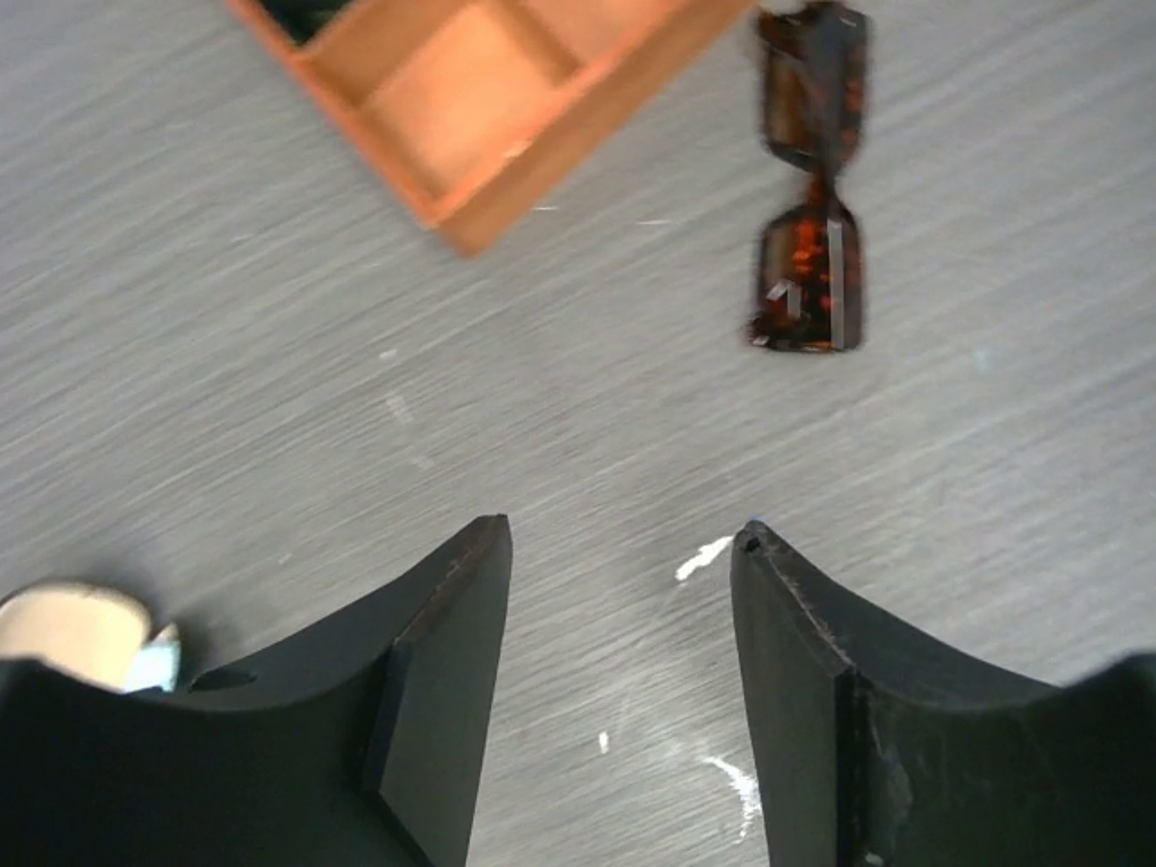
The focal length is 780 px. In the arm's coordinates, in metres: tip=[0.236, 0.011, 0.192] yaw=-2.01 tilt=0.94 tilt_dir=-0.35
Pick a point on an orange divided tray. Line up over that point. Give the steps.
Orange divided tray: at (477, 91)
Going straight down, the gripper lands at: (674, 512)
Offset right in the image ~ -0.084 m
Offset up in the image ~ 0.184 m
Image right, in the arm's axes = (cos(yaw), sin(yaw)) = (cos(-2.01), sin(-2.01)) = (-0.425, -0.905)
Image up, in the arm's axes = (-sin(yaw), cos(yaw)) = (0.905, -0.425)
Move = offset right * image right + offset up * image up = -0.084 * (-0.425, -0.905) + 0.184 * (0.905, -0.425) = (0.202, -0.002) m
Goal = tip + move = (0.236, 0.011) + (0.202, -0.002) = (0.438, 0.009) m
Length of the move = sqrt(0.202**2 + (-0.002)**2) = 0.202 m
Lined up before the move (within 0.02 m)? 0.202 >= 0.02, so no
